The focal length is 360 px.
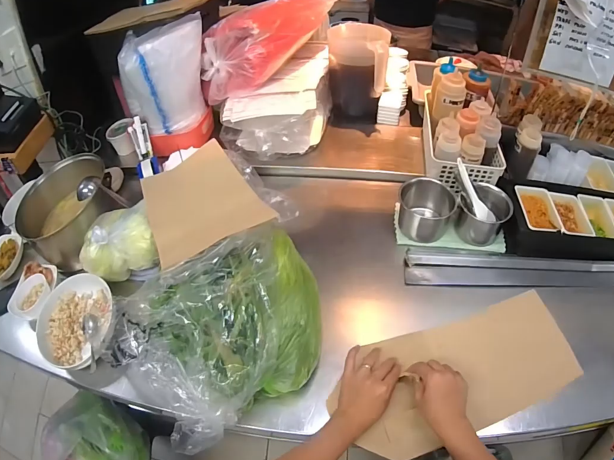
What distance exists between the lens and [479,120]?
72.5cm

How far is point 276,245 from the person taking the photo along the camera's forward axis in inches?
25.16

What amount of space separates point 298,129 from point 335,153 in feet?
0.443

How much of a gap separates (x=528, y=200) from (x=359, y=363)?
53.9 cm

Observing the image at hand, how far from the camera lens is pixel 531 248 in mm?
682

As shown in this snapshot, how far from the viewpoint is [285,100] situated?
30.74 inches

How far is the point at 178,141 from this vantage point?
2.990 feet

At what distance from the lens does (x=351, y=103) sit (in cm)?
98.4

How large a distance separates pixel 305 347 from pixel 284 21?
0.762 metres

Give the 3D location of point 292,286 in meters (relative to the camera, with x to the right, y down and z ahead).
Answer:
(-0.023, 0.089, 0.574)

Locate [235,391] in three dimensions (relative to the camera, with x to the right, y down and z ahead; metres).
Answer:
(-0.097, 0.206, 0.429)

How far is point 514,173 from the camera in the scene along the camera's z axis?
28.11 inches

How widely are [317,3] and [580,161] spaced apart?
856 mm

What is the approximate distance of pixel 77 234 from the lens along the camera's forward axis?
735 mm

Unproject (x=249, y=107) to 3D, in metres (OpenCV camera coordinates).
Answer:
(-0.135, -0.272, 0.778)

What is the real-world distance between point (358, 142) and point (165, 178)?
0.504 metres

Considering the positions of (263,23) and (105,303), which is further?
(263,23)

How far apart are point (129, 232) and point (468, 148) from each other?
0.726 metres

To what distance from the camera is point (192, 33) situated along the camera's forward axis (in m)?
0.767

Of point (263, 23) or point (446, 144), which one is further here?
point (263, 23)
